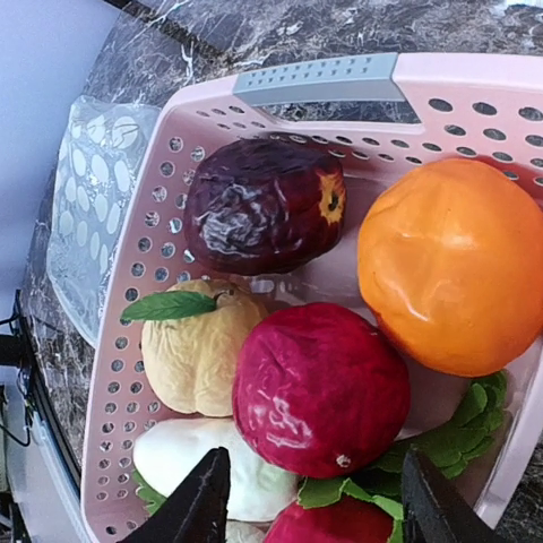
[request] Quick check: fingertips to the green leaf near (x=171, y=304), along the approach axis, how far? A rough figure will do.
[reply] The green leaf near (x=171, y=304): 9 cm.
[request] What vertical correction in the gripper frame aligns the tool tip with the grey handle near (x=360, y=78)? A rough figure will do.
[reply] Go 9 cm up.
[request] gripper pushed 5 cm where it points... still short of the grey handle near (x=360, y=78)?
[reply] Yes.
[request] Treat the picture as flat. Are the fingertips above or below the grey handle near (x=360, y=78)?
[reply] In the picture, the fingertips are below the grey handle near (x=360, y=78).
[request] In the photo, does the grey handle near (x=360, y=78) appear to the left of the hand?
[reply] No.
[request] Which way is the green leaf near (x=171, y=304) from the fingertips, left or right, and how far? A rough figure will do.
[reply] About 7 cm to the left.
